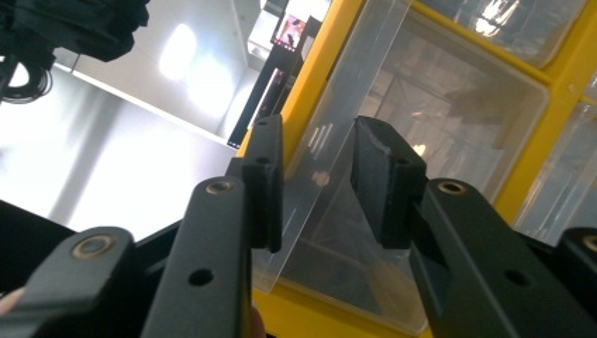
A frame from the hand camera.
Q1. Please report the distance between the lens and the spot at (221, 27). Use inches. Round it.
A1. about 81 in

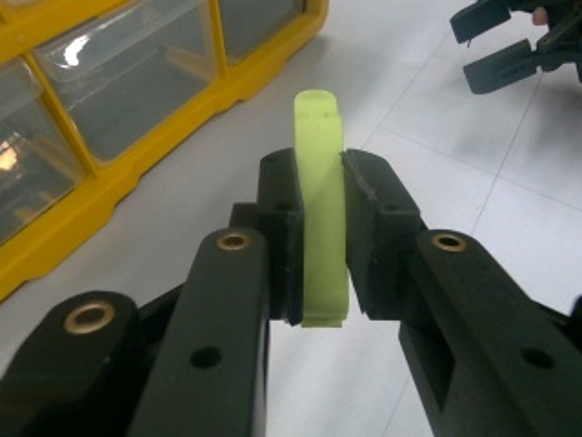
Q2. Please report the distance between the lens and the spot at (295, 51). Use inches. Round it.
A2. about 14 in

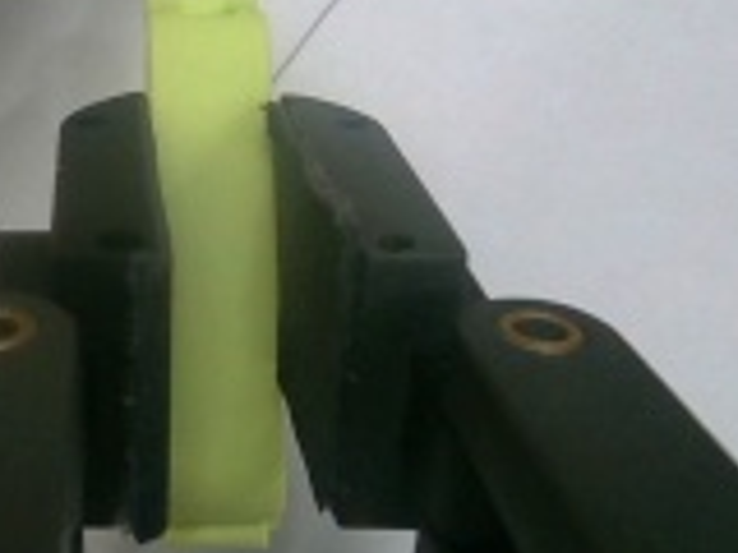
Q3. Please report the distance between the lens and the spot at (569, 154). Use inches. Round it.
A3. about 6 in

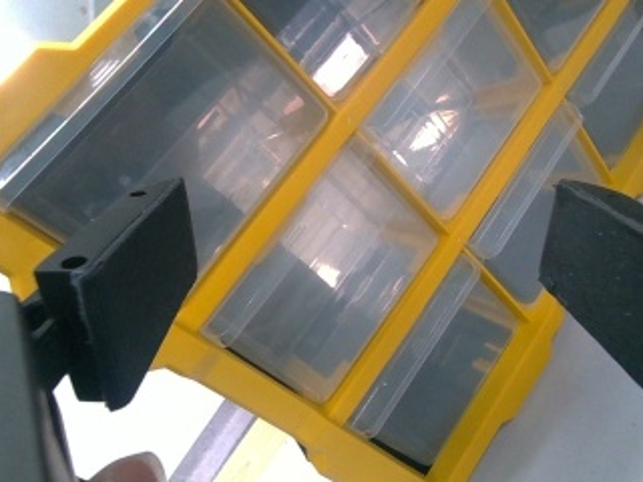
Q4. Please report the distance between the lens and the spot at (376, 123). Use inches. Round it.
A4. about 9 in

